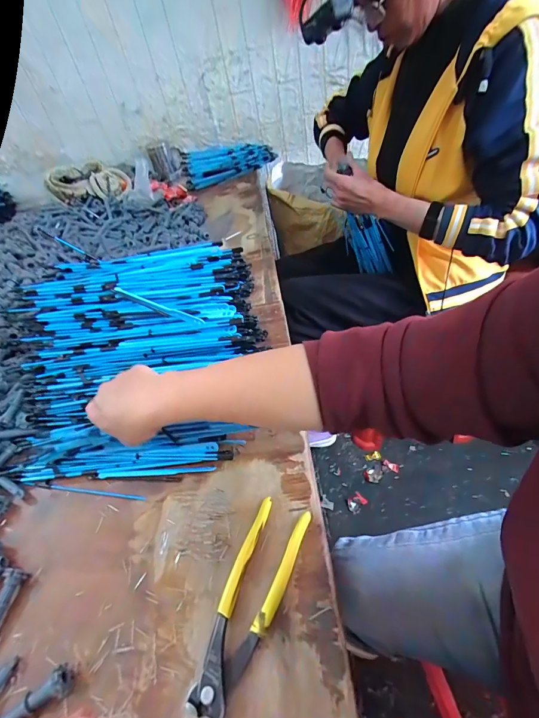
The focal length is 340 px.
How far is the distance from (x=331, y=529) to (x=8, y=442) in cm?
93.1

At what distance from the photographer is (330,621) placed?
28.1 centimetres

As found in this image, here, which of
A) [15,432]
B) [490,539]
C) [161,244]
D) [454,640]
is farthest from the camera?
[161,244]

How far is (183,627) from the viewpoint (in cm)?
29.5

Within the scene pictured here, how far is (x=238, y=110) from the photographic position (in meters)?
1.352

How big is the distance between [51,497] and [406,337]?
442 millimetres

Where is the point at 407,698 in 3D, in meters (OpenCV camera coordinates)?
(0.322, 0.792, 0.795)

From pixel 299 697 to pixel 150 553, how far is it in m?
0.178

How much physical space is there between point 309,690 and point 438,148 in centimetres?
74.3

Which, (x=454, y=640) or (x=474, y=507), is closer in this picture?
(x=454, y=640)

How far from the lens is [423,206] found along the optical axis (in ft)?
2.030

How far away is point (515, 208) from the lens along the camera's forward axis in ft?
1.737

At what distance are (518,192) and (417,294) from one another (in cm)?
26.4

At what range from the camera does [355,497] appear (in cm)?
112.2

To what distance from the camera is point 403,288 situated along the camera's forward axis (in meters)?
0.772

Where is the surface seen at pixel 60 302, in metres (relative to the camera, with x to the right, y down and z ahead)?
(-0.285, -0.077, 0.466)

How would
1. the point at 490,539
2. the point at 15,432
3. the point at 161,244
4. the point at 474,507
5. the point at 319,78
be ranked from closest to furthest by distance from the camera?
1. the point at 490,539
2. the point at 15,432
3. the point at 161,244
4. the point at 474,507
5. the point at 319,78

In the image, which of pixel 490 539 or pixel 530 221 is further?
pixel 530 221

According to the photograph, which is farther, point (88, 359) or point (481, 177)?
point (481, 177)

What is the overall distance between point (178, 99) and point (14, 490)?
4.791 ft

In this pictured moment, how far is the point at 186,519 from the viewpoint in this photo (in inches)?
14.33

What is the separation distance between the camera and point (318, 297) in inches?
31.14

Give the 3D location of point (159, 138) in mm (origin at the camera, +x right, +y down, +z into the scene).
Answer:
(-435, -877, 1354)
